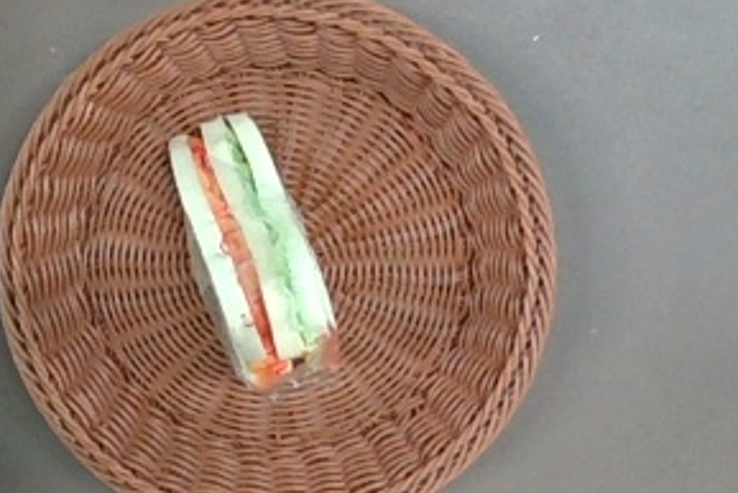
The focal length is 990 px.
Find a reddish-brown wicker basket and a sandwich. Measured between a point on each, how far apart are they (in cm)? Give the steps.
Reddish-brown wicker basket: pixel (407, 162), depth ≈ 54.3 cm
Sandwich: pixel (259, 272), depth ≈ 46.9 cm
Difference across the image ≈ 10.1 cm
Depth difference = 54.3 - 46.9 = 7.4 cm
Straight-line distance = √(difference across the image² + depth difference²) = √(10.1² + 7.4²) = 12.5 cm
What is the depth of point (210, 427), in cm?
58.0
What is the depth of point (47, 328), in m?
0.543
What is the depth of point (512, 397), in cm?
52.4
